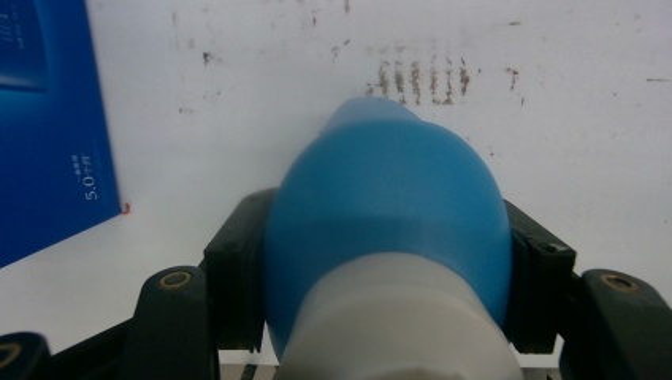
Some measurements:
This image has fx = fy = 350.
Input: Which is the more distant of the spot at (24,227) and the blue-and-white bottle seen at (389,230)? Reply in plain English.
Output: The spot at (24,227) is the farther one.
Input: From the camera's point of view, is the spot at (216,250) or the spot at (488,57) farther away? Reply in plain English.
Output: The spot at (488,57) is more distant.
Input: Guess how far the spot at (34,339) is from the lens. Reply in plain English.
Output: About 5.7 centimeters.
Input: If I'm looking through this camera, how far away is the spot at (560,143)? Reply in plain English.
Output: Looks like 24.7 centimeters.
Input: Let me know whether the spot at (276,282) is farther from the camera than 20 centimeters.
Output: Nope
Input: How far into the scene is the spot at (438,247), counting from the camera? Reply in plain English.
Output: Depth: 7.0 centimeters.
